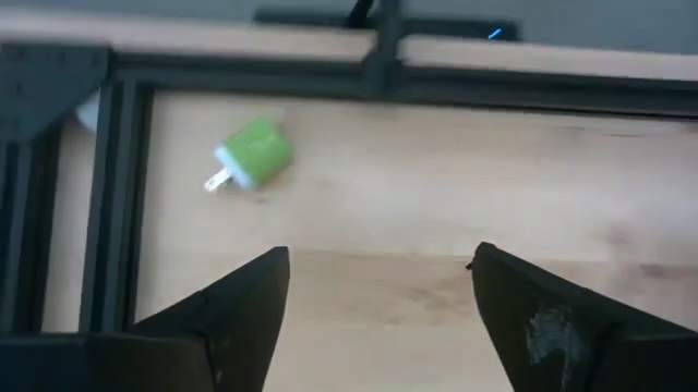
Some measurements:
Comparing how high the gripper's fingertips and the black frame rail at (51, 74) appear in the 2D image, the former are lower.
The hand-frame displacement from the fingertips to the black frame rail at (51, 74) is 19.3 cm to the left, 5.4 cm up and 12.8 cm forward.
